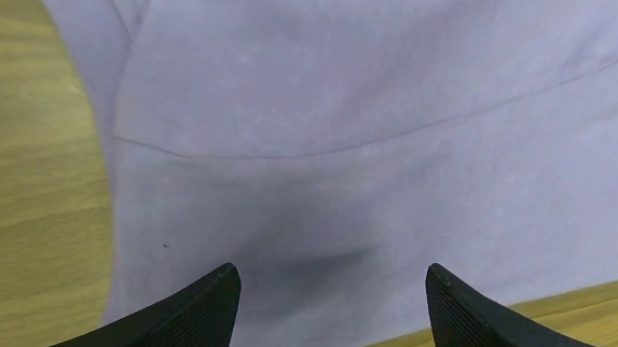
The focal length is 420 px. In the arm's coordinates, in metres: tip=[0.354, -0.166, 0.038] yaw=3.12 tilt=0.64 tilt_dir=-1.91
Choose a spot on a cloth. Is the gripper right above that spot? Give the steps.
Cloth: at (331, 125)
Spot straight below the gripper: (320, 253)
Gap right in the image ~ 0.005 m
Gap up in the image ~ 0.049 m
Image right, in the arm's axes = (cos(yaw), sin(yaw)) = (cos(3.12), sin(3.12)) = (-1.000, 0.022)
Image up, in the arm's axes = (-sin(yaw), cos(yaw)) = (-0.022, -1.000)
Move = gap right * image right + gap up * image up = 0.005 * (-1.000, 0.022) + 0.049 * (-0.022, -1.000) = (-0.006, -0.049) m
New position = tip + move = (0.354, -0.166) + (-0.006, -0.049) = (0.348, -0.215) m
Length of the move = sqrt((-0.006)**2 + (-0.049)**2) = 0.049 m
Lined up (within 0.02 m)? 0.049 >= 0.02, so no
